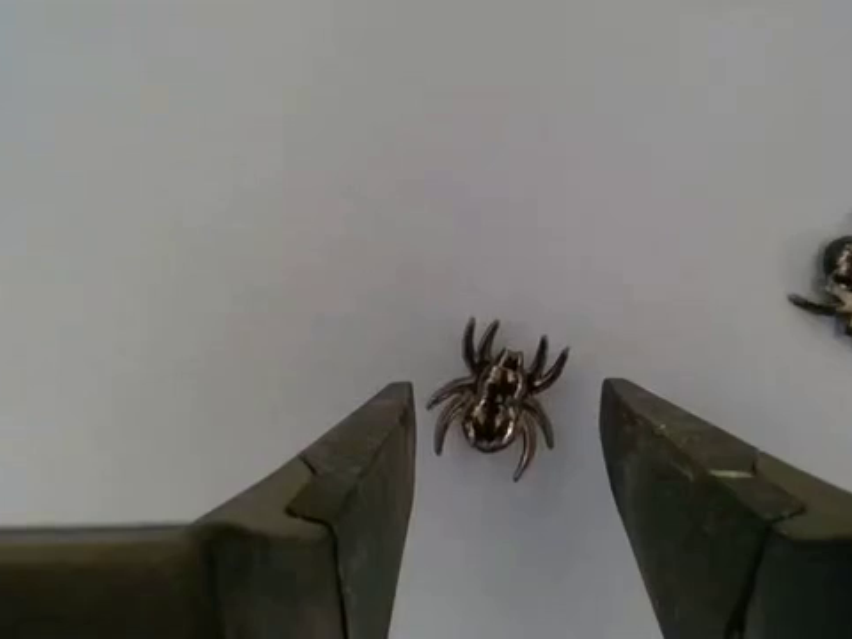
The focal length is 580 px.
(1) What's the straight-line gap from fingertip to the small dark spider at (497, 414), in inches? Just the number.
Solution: 0.7
